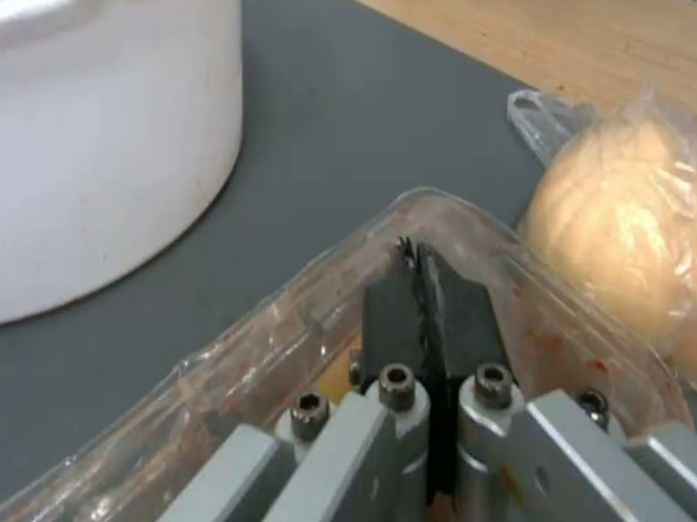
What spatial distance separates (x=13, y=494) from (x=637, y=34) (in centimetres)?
45.5

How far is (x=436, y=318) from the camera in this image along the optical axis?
0.11m

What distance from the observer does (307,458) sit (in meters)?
0.07

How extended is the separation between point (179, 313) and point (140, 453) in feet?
0.16

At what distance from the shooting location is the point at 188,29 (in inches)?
6.55

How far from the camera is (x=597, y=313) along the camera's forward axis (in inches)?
5.74

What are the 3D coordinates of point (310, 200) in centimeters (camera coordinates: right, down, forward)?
(-2.0, -2.4, 22.5)

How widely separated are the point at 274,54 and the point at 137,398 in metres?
0.22

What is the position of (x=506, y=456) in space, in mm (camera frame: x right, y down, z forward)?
(32, 29, 84)

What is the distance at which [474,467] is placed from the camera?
8.9cm

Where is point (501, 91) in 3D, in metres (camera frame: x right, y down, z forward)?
(0.104, -0.087, 0.288)

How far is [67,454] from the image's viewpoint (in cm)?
15.2

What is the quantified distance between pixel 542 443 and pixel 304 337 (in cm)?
10.6

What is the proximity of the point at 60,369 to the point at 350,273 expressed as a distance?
0.12 metres

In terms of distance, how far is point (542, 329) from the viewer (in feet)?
0.50

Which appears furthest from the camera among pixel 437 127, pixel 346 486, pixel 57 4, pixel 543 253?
pixel 437 127

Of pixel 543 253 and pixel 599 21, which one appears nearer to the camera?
pixel 543 253

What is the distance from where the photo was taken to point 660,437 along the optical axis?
0.236 ft

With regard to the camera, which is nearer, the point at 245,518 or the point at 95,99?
the point at 245,518

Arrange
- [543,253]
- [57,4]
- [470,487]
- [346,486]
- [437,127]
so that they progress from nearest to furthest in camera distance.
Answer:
[346,486], [470,487], [57,4], [543,253], [437,127]

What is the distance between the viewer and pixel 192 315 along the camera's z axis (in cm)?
18.4

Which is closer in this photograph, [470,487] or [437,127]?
[470,487]

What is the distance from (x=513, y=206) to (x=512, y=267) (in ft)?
0.18
